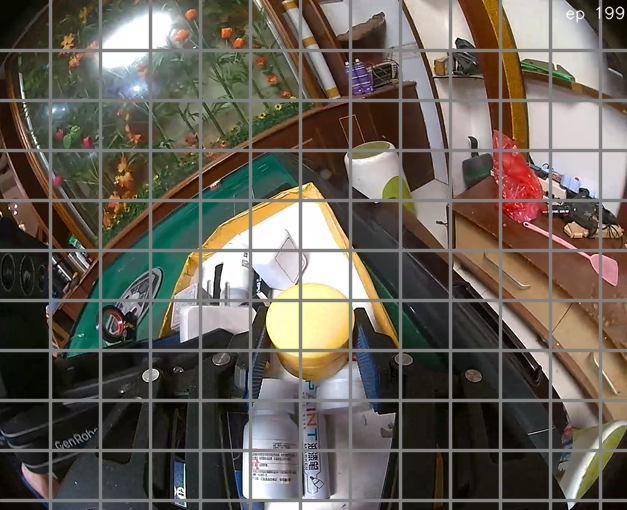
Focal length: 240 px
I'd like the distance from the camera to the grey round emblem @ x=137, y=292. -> ~39.6 cm
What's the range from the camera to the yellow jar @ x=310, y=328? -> ~10.1 cm
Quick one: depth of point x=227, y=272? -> ~23.9 cm
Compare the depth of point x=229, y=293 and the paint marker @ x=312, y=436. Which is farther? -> point x=229, y=293
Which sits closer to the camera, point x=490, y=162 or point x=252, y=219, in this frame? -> point x=252, y=219
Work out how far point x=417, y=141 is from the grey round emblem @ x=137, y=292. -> ~164.6 cm
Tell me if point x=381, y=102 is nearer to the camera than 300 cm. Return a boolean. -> true
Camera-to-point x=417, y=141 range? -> ~135.1 cm
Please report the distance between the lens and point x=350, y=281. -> ~18.1 cm
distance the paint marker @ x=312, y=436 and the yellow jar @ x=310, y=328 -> ~7.4 cm
